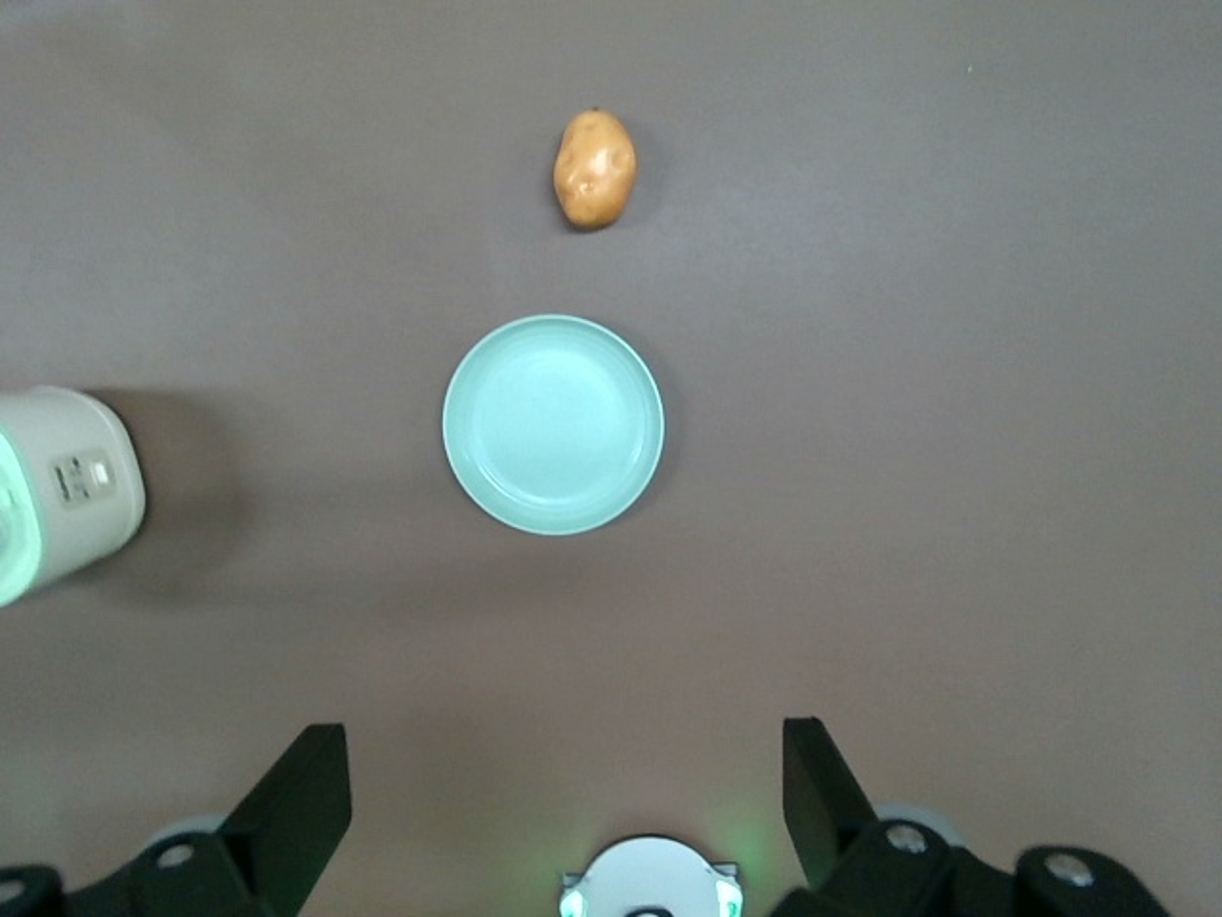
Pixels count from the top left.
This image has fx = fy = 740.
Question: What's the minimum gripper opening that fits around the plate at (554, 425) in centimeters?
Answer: 19.6

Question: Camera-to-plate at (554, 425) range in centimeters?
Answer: 67.4

